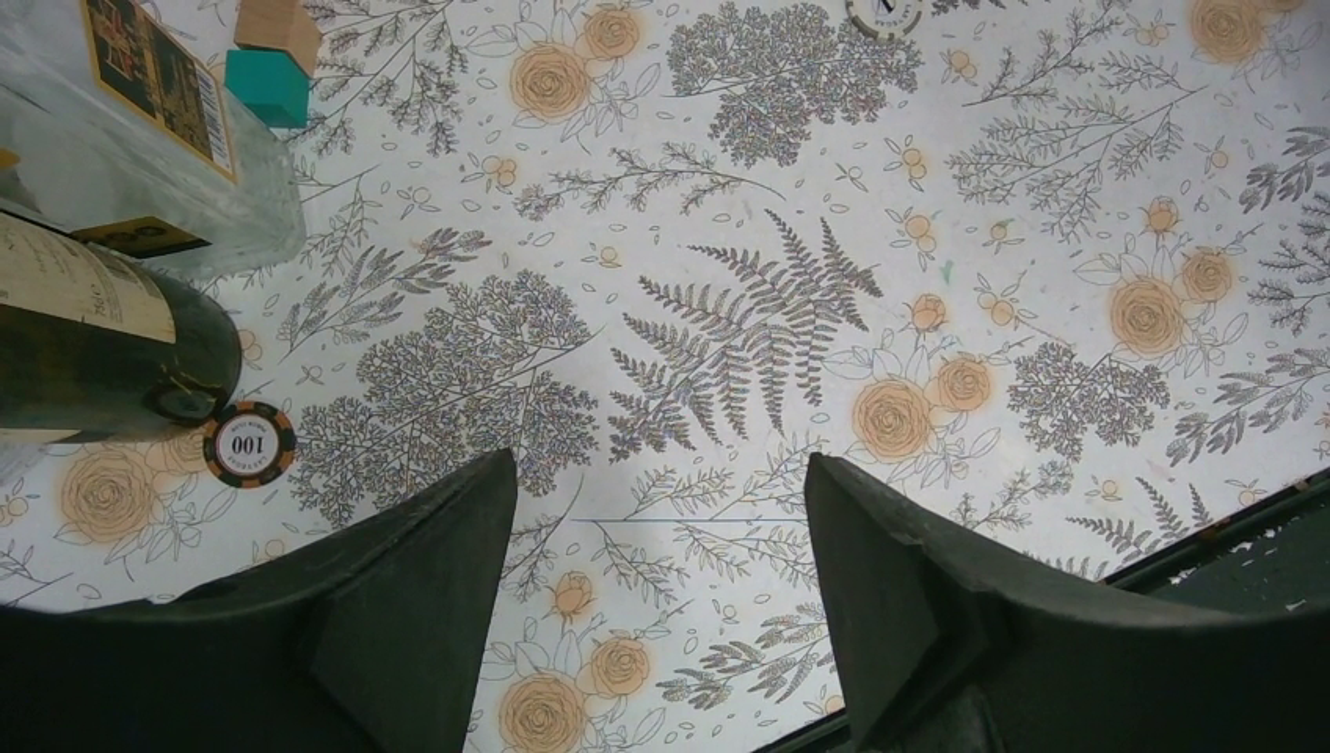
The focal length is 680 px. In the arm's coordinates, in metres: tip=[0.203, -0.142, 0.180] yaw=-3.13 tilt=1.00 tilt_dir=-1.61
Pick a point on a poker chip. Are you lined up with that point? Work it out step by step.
Poker chip: pixel (251, 443)
Spot straight below the gripper: (634, 467)
Offset right in the image ≈ -0.175 m
Offset up in the image ≈ 0.010 m
Image right, in the arm's axes = (cos(yaw), sin(yaw)) = (cos(-3.13), sin(-3.13)) = (-1.000, -0.012)
Image up, in the arm's axes = (-sin(yaw), cos(yaw)) = (0.012, -1.000)
Move = offset right × image right + offset up × image up = -0.175 × (-1.000, -0.012) + 0.010 × (0.012, -1.000) = (0.175, -0.008) m
Goal = tip + move = (0.203, -0.142) + (0.175, -0.008) = (0.378, -0.150) m
Distance to move = √(0.175² + (-0.008)²) = 0.175 m
Lined up (within 0.02 m)? 0.175 ≥ 0.02, so no
